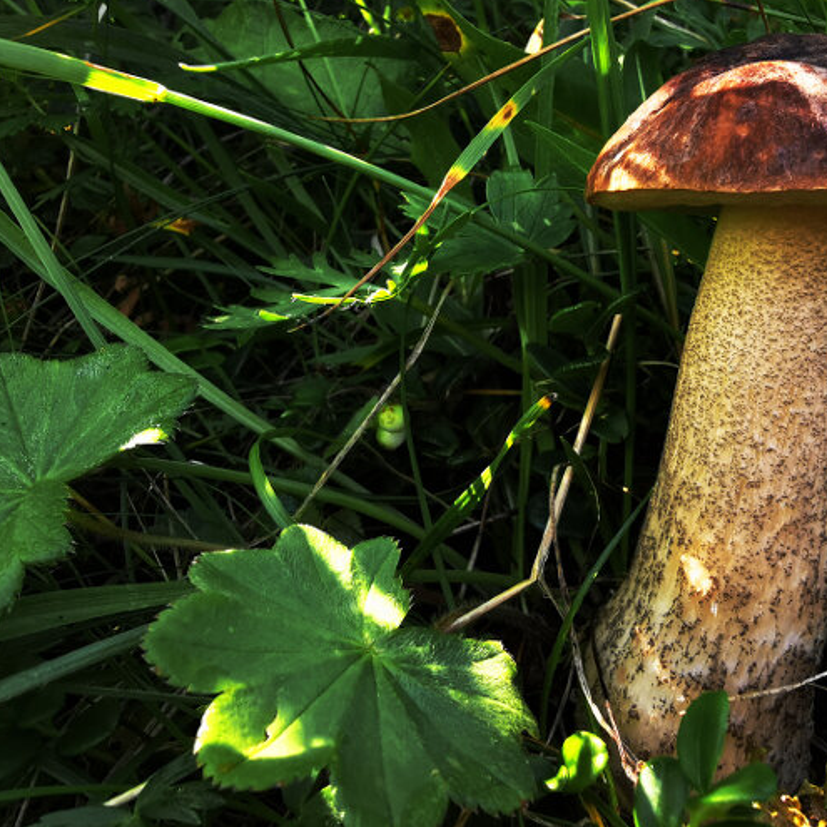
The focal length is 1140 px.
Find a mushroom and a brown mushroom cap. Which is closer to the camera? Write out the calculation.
Mushroom: at (767, 365), depth ≈ 23.8 cm
Brown mushroom cap: at (806, 137), depth ≈ 20.5 cm
Compare the depths: 20.5 < 23.8
Closer: brown mushroom cap
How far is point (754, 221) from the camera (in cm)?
24.1
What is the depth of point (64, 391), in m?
0.21
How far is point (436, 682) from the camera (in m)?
0.18
